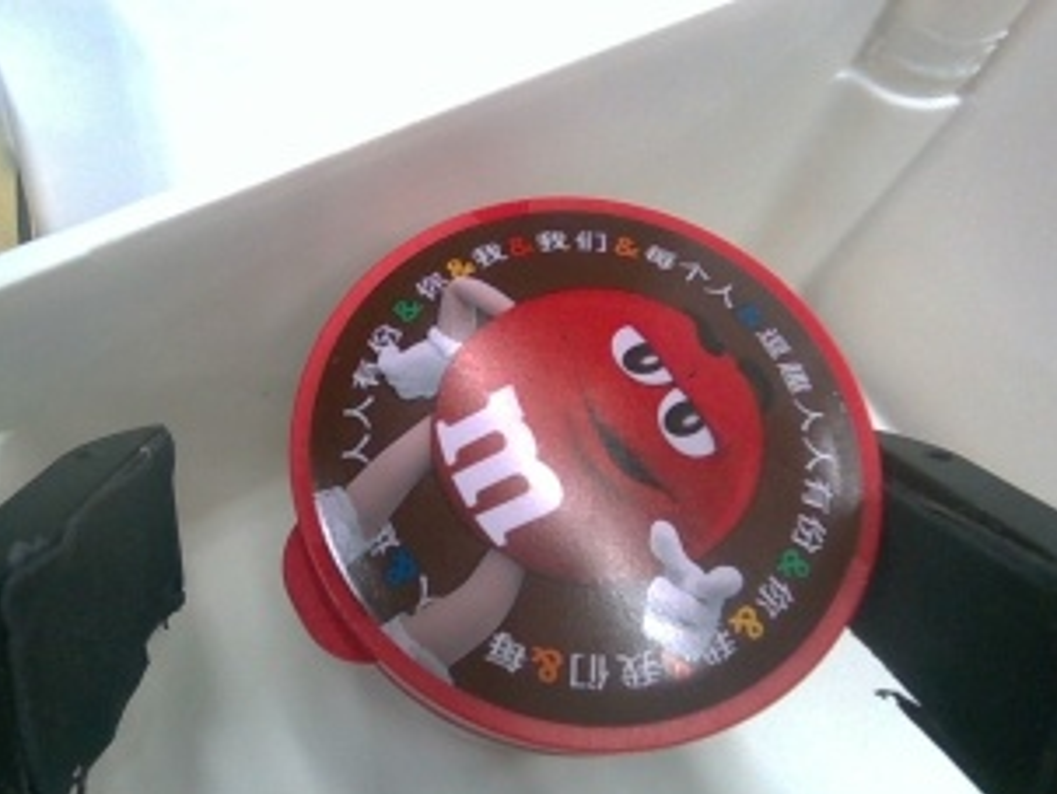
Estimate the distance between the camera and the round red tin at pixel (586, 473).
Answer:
0.079 metres
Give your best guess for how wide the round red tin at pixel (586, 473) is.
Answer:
0.061 metres
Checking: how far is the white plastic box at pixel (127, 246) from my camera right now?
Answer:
0.088 metres
